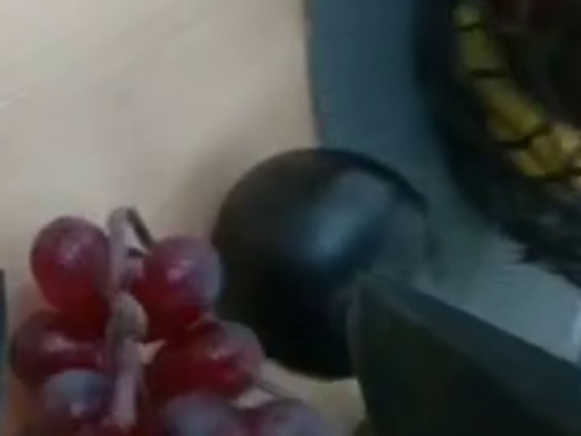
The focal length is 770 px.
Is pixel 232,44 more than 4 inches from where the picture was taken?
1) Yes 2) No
1)
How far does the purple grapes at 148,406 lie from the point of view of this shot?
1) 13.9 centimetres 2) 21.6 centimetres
1)
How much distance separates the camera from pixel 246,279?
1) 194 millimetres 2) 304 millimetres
1)
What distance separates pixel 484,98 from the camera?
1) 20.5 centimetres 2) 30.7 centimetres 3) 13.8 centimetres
2)
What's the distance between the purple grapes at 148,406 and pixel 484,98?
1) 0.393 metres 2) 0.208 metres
2)
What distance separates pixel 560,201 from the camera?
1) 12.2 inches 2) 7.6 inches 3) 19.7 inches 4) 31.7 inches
1)
